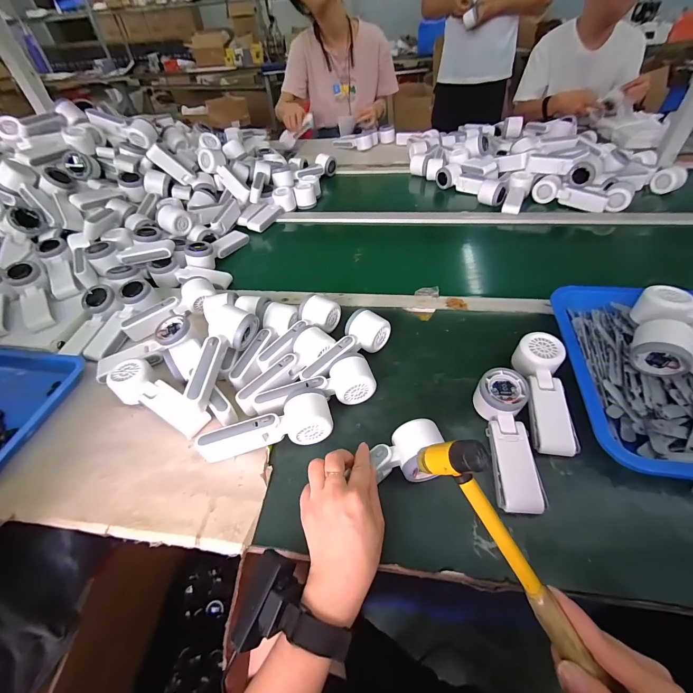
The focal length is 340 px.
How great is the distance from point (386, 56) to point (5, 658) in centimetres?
205.1

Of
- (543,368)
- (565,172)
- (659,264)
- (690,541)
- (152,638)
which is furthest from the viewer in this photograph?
(659,264)

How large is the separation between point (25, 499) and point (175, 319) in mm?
303

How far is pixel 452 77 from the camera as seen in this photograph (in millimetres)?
1871

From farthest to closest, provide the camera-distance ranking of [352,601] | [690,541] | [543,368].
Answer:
[543,368] → [690,541] → [352,601]

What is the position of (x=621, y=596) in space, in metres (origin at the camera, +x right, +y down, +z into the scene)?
(0.259, 0.236, 0.317)

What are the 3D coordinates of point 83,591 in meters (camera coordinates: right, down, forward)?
(-0.429, 0.399, 0.549)

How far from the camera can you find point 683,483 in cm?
37.7

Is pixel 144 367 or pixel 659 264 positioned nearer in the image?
pixel 144 367

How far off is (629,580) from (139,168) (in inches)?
44.74

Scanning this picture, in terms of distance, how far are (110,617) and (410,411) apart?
730mm

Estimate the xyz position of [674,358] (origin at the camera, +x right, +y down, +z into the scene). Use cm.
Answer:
(39.7, 1.5, 40.8)

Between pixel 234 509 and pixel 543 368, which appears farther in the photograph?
pixel 543 368

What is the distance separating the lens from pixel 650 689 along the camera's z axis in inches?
8.87

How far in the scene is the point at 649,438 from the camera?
401mm

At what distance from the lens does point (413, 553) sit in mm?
389

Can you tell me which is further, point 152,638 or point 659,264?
point 659,264

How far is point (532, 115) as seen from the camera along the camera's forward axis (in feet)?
4.811

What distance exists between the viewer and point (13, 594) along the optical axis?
1.516ft

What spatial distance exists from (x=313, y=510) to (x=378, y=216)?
79.3 centimetres

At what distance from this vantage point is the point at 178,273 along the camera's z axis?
715mm

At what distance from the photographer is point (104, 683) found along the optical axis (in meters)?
0.619

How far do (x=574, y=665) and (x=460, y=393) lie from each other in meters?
0.291
